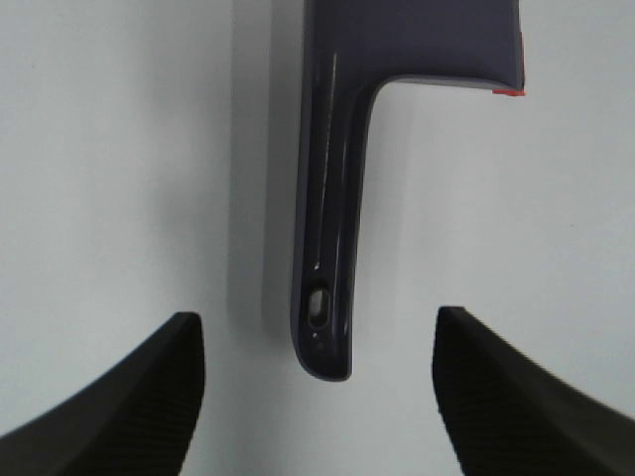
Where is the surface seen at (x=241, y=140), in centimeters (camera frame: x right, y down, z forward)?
(-3.6, -3.7, 23.8)

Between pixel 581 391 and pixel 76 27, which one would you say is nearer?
pixel 76 27

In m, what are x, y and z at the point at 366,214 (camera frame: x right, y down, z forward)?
(0.027, -0.001, 0.261)

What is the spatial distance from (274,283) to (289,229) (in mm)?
29

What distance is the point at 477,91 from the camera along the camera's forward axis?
268 millimetres

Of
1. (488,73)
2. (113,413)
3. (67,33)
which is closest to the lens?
(113,413)

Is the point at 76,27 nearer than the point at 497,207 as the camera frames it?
Yes

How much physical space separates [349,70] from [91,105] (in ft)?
0.396

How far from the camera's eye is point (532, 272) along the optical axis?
295 mm

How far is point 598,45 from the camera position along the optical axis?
0.283 meters

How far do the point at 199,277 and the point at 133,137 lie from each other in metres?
0.074

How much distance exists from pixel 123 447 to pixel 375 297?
206 mm

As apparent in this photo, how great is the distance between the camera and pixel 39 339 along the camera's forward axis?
228mm

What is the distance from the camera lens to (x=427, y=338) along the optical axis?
11.10 inches

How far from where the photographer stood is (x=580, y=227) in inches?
11.81

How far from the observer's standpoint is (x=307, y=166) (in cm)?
24.4

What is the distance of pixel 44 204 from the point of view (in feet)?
0.721

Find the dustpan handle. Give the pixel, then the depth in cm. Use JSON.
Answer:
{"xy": [332, 258], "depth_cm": 25.4}
